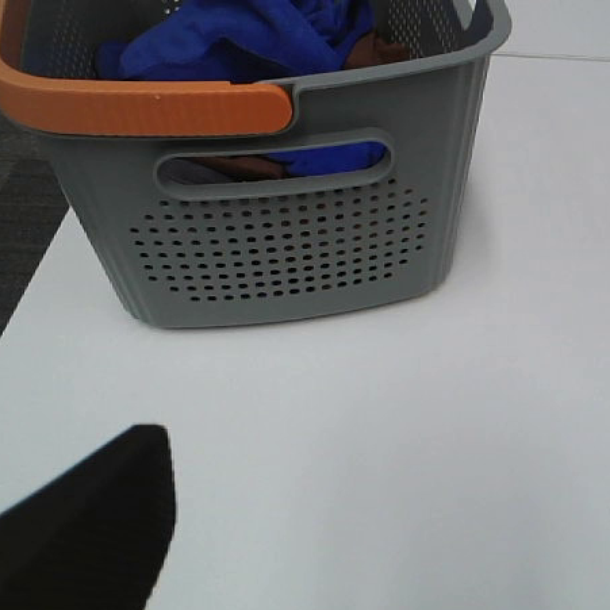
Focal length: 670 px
(1) Suppose a check flags an error unless the orange handle @ 129,106 sits left of the gripper from the camera's view. Would the check pass? Answer in JSON.
Solution: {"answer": "yes"}
(2) If the centre marker had to be moved to sit on the orange handle @ 129,106, should the marker go left or right? Answer in JSON.
Solution: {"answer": "left"}
